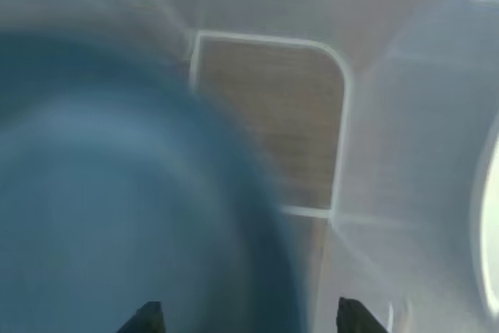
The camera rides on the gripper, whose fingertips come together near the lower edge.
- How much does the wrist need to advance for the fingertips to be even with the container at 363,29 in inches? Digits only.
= 5.3
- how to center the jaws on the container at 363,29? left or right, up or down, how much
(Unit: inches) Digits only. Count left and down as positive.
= (-2.1, -1.7)
